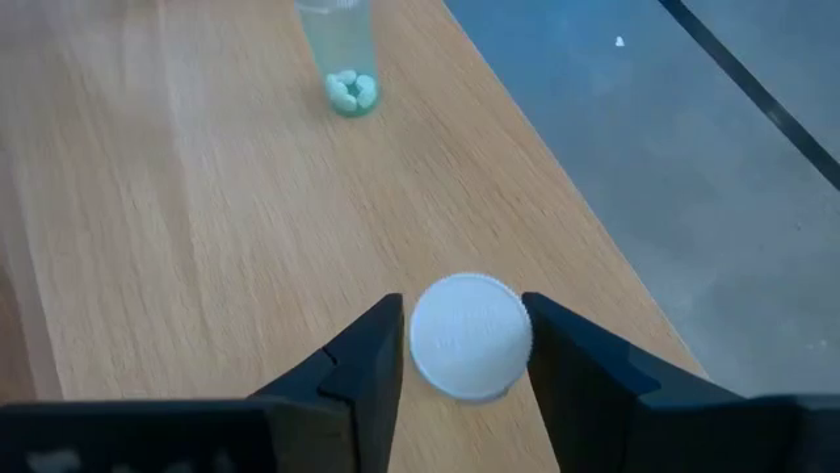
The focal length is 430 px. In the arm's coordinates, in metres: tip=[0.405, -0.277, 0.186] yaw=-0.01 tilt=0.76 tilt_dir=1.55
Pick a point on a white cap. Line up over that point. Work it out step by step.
White cap: pixel (470, 334)
Spot straight below the gripper: (470, 309)
Gap right in the picture ≈ -0.002 m
Gap up in the picture ≈ -0.010 m
Picture right, in the arm's axes = (cos(yaw), sin(yaw)) = (cos(-0.01), sin(-0.01)) = (1.000, -0.010)
Picture up, in the arm's axes = (-sin(yaw), cos(yaw)) = (0.010, 1.000)
Move = gap right * picture right + gap up * picture up = -0.002 * (1.000, -0.010) + (-0.010) * (0.010, 1.000) = (-0.002, -0.010) m
New position = tip + move = (0.405, -0.277) + (-0.002, -0.010) = (0.403, -0.287) m
Length of the move = sqrt((-0.002)^2 + (-0.010)^2) = 0.010 m
Lined up already (within 0.02 m)? 0.010 < 0.02, so yes
